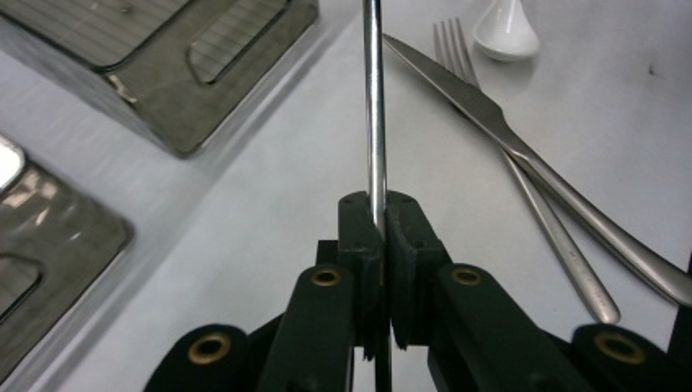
Input: Depth-wise, which is further back, pixel (36,128) or pixel (340,260)?
1: pixel (36,128)
2: pixel (340,260)
Output: 1: pixel (36,128)
Input: Quick one: depth of pixel (193,227)?
1: 11.8 cm
2: 19.7 cm
Output: 2: 19.7 cm
Input: Could you estimate how far pixel (547,253) is from the camera?
1: 18.6 cm
2: 36.7 cm
Output: 1: 18.6 cm
Input: Tell me the distance between pixel (36,128) and pixel (265,141).
1: 3.6 cm
2: 7.3 cm
3: 15.0 cm
Output: 3: 15.0 cm
Input: Estimate how far pixel (416,144) lies from pixel (340,260) in the physical scene.
1: 9.5 cm
2: 15.0 cm
Output: 2: 15.0 cm
Input: how about pixel (265,141), is it farther than 50 cm from the camera
1: No
2: Yes
Output: 1: No
